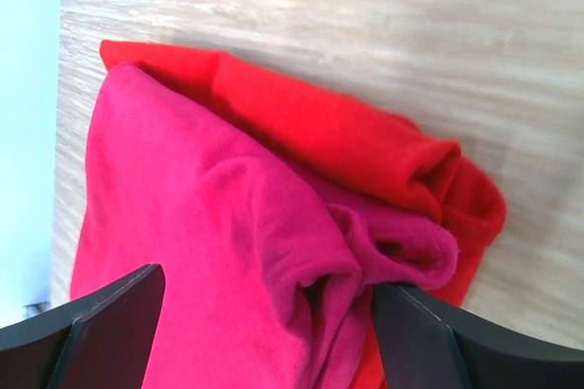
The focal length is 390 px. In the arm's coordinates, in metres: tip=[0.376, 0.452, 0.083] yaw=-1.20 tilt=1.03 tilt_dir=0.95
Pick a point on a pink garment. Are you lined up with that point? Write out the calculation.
Pink garment: at (272, 254)
Going straight down, the gripper lands at: (346, 260)
Offset right in the picture ≈ 0.012 m (measured in the arm's xy plane; from this camera angle, the point appears left of the landing spot)
Offset up in the picture ≈ 0.011 m
Picture right, in the arm's axes = (cos(yaw), sin(yaw)) = (cos(-1.20), sin(-1.20)) = (0.362, -0.932)
Picture up, in the arm's axes = (-sin(yaw), cos(yaw)) = (0.932, 0.362)
Move = offset right * picture right + offset up * picture up = 0.012 * (0.362, -0.932) + 0.011 * (0.932, 0.362) = (0.015, -0.007) m
New position = tip + move = (0.376, 0.452) + (0.015, -0.007) = (0.391, 0.445) m
Distance to move = sqrt(0.015^2 + (-0.007)^2) = 0.017 m
Lined up (within 0.02 m)? 0.017 < 0.02, so yes
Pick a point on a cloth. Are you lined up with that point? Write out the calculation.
Cloth: at (368, 149)
Going straight down, the gripper lands at: (346, 260)
Offset right in the picture ≈ 0.032 m
Offset up in the picture ≈ 0.049 m
Picture right, in the arm's axes = (cos(yaw), sin(yaw)) = (cos(-1.20), sin(-1.20)) = (0.362, -0.932)
Picture up, in the arm's axes = (-sin(yaw), cos(yaw)) = (0.932, 0.362)
Move = offset right * picture right + offset up * picture up = 0.032 * (0.362, -0.932) + 0.049 * (0.932, 0.362) = (0.057, -0.012) m
New position = tip + move = (0.376, 0.452) + (0.057, -0.012) = (0.433, 0.440) m
Distance to move = sqrt(0.057^2 + (-0.012)^2) = 0.058 m
Lined up (within 0.02 m)? 0.058 >= 0.02, so no
